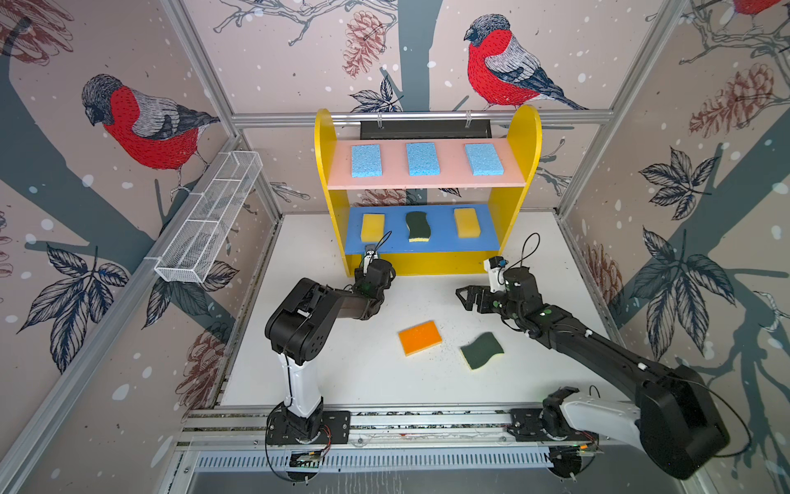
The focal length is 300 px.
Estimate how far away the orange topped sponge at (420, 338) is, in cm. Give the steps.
True span ≈ 11.7 cm
Edges: (401, 344), (438, 331)
Apparent span = √((438 - 401)² + (344 - 331)²) = 39 px
Depth = focal length × true span / apparent span = 300 × 11.7 / 39 = 90.0 cm
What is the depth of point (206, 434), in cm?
74.8
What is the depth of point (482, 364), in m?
0.832
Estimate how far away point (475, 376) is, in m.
0.830
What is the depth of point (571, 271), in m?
1.066
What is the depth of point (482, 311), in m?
0.753
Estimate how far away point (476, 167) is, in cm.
75.2
